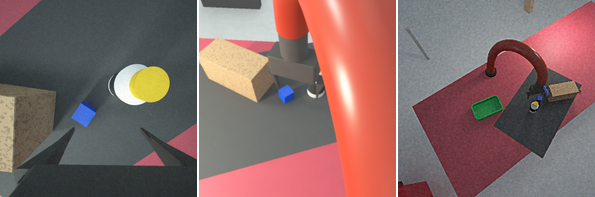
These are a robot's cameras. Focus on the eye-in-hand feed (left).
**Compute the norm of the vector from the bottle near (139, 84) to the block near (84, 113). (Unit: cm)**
My estimate is 10.8 centimetres.

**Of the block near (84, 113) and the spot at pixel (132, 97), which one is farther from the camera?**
The block near (84, 113), I'd say.

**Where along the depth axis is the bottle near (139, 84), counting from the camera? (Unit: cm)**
Approximately 8.0 centimetres.

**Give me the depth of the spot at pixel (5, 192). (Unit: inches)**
It's about 8.5 inches away.

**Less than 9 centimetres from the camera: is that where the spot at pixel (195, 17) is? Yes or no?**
No.

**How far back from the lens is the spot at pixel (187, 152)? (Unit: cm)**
Estimated at 21.0 centimetres.

